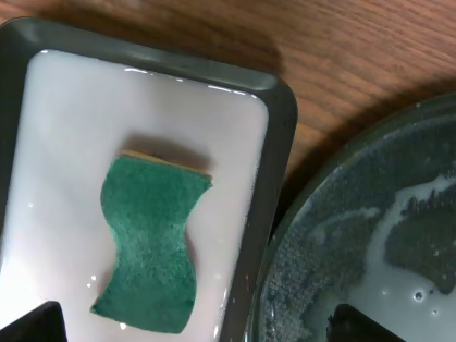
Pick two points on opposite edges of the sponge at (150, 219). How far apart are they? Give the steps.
Real size ≈ 11.6 cm
Edges: (136, 327), (159, 160)
Size in pixels = √((159 − 136)² + (327 − 160)²) = 169 px
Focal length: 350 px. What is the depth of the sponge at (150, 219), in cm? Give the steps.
Depth = focal length × real size / size in pixels = 350 × 11.6 / 169 = 24.0 cm
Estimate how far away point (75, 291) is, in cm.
26.1
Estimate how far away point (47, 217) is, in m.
0.251
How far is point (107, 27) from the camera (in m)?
0.240
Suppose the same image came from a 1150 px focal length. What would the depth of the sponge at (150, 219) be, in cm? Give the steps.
Depth = focal length × real size / size in pixels = 1150 × 11.6 / 169 = 78.9 cm
